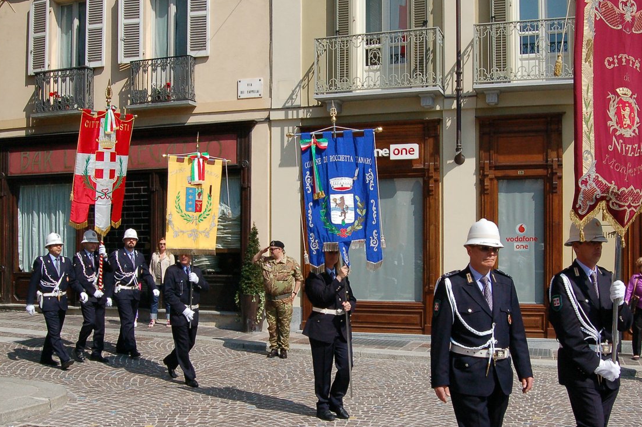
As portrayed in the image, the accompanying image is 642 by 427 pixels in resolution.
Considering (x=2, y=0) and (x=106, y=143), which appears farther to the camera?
(x=2, y=0)

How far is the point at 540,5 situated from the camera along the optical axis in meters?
14.6

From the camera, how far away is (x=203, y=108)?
1684 centimetres

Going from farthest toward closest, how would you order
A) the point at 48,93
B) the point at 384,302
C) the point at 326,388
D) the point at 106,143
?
1. the point at 48,93
2. the point at 384,302
3. the point at 106,143
4. the point at 326,388

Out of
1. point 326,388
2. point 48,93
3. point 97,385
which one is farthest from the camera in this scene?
point 48,93

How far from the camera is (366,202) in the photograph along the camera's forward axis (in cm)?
919

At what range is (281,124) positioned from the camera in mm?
16050

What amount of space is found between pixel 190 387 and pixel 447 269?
6938 millimetres

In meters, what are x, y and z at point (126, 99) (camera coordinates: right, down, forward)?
(-4.79, -2.81, 17.72)

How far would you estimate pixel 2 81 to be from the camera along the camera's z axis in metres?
19.4

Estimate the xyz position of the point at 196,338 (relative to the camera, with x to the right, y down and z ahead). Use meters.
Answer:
(-2.47, 2.50, 14.08)

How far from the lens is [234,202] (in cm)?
1659

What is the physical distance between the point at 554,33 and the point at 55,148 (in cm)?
1243

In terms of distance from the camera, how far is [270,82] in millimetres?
16293

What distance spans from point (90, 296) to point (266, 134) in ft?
20.4

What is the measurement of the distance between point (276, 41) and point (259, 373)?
8.50 metres

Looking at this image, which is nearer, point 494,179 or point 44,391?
point 44,391

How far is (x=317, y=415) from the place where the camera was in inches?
302

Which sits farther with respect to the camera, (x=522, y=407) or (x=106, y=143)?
(x=106, y=143)

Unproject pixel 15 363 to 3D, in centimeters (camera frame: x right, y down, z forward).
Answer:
(-471, 232, 1103)

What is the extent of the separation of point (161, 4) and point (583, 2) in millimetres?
12305

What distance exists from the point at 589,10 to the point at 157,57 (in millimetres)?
11945

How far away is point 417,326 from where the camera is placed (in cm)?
1482
